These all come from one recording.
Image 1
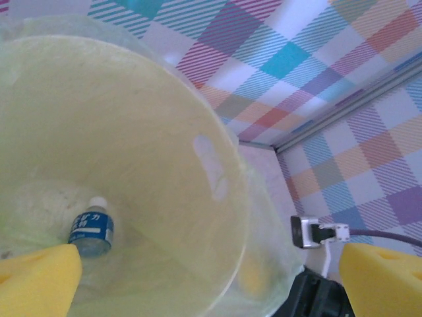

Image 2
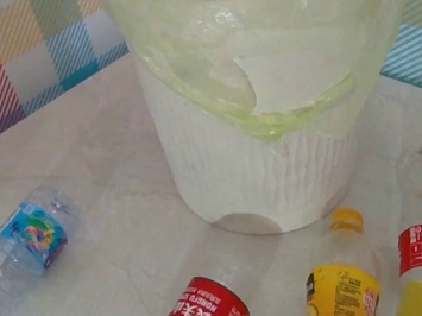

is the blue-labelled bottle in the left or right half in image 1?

left

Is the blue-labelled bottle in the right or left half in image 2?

left

